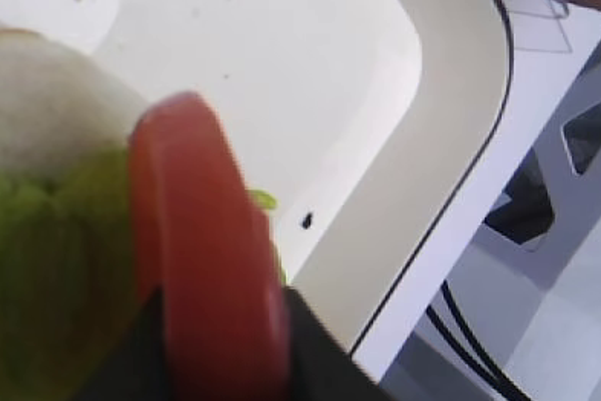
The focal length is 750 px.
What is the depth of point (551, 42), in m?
0.223
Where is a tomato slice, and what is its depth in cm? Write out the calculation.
Position in the image: (205, 250)
Edges: (165, 338), (286, 316)
Size in the image = √((286 − 165)² + (338 − 316)²) = 123 px
Real size ≈ 1.5 cm
Depth = focal length × real size ÷ size in the image = 750 × 1.5 ÷ 123 = 9.1 cm
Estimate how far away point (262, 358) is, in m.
0.091
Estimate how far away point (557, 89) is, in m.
0.281
